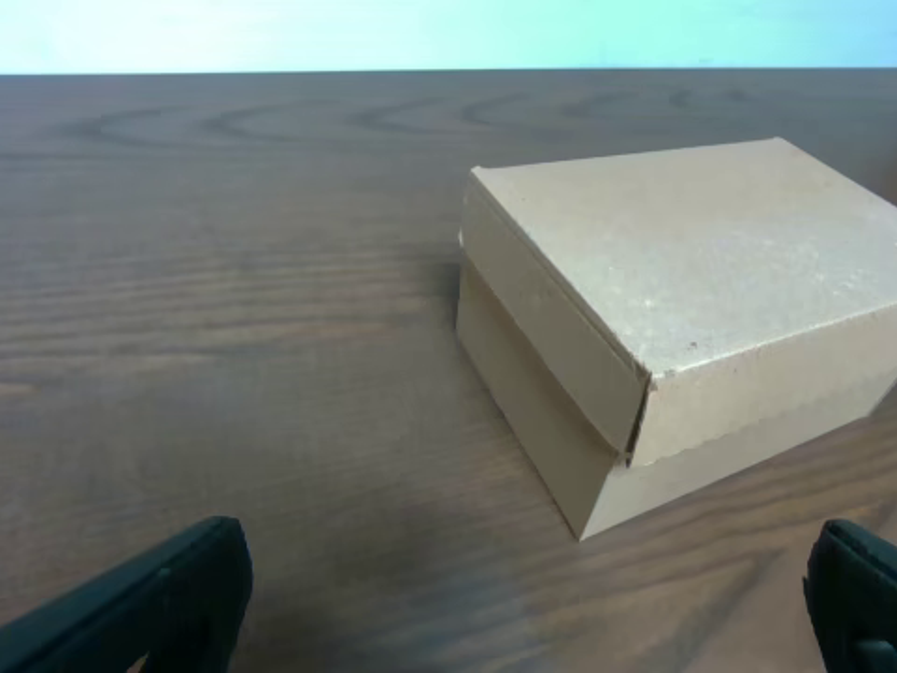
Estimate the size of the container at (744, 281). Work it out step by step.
Real span ≈ 21.5 cm
Edges: (480, 375), (880, 199)
Apparent span = √((880 - 480)² + (375 - 199)²) = 437 px
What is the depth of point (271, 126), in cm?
46.9
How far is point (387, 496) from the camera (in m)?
0.257
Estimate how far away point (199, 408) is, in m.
0.273
